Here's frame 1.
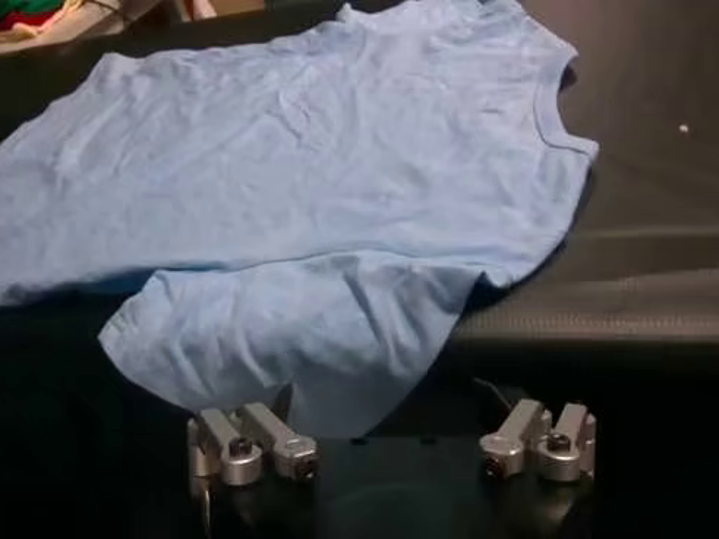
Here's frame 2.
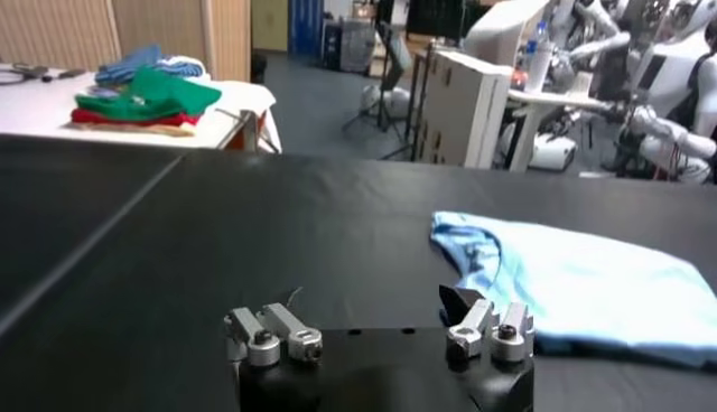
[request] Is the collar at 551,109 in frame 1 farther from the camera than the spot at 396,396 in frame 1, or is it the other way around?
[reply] The collar at 551,109 in frame 1.
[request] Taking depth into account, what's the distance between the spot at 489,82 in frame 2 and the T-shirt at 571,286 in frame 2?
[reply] 1099 mm.
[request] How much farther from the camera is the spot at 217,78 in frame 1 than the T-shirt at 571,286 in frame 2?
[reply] 147 mm.
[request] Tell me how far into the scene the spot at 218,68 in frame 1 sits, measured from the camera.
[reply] 547 mm.
